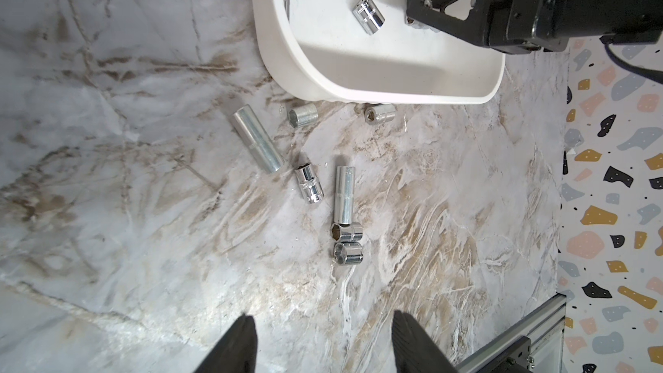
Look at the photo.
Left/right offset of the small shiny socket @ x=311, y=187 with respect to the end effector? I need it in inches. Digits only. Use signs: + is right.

-0.5

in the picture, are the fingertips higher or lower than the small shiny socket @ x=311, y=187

lower

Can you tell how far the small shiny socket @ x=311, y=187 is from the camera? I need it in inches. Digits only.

8.0

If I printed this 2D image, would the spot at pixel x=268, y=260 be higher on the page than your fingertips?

yes

